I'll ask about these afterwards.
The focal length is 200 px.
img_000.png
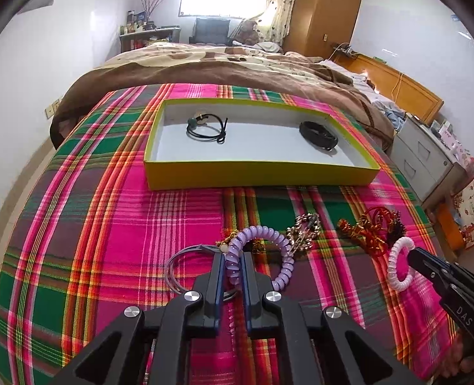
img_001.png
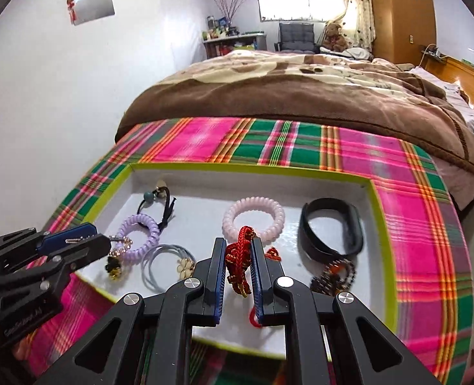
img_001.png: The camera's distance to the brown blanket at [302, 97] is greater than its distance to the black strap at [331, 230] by 40 cm.
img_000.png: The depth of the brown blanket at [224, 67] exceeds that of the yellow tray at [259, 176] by 56 cm.
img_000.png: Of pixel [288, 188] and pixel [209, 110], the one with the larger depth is pixel [209, 110].
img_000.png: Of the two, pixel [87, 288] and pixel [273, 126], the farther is pixel [273, 126].
